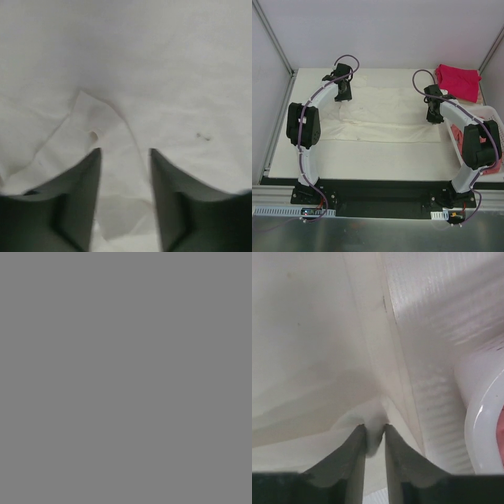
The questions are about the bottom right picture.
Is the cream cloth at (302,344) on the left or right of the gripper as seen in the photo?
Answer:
Pretty sure it's left.
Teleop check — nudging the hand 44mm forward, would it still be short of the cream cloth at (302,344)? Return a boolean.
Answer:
true
